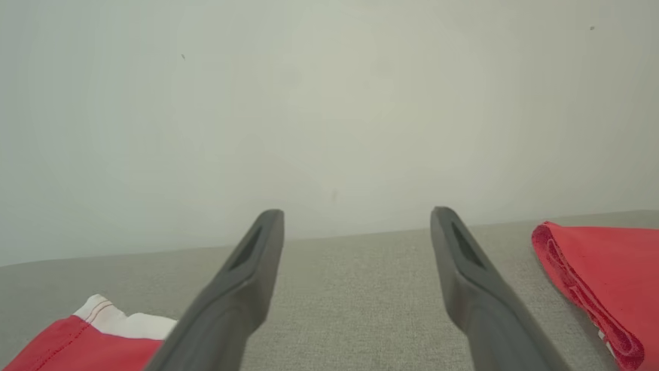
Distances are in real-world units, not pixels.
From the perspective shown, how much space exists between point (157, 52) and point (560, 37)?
57.5cm

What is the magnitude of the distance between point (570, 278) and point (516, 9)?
373 mm

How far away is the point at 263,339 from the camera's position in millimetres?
299

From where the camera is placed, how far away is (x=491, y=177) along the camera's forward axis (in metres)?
0.547

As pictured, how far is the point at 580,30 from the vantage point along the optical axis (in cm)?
46.5

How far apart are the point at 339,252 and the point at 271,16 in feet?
1.135

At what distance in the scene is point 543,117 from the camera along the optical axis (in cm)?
50.7

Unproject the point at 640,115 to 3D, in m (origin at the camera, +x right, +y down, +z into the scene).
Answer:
(0.440, -0.101, 0.478)

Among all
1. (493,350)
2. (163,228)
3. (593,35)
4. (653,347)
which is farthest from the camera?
(163,228)

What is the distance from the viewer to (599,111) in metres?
0.489

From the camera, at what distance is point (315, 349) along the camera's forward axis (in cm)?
27.7

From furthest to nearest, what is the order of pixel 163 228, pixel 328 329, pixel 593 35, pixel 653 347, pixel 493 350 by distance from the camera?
pixel 163 228
pixel 593 35
pixel 328 329
pixel 653 347
pixel 493 350

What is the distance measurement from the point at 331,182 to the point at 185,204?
0.261 metres

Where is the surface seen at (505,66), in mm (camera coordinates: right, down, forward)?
(244, -165, 498)

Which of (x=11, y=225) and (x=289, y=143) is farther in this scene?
(x=11, y=225)

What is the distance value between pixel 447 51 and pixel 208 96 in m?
0.362

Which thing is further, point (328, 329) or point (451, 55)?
point (451, 55)

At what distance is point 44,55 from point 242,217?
39.7 cm

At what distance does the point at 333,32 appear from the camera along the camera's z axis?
20.91 inches

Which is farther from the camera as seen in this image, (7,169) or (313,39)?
(7,169)

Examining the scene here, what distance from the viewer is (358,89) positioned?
0.548 meters

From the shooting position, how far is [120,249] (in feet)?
2.371

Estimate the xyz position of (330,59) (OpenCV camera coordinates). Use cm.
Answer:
(0.3, -17.9, 54.3)
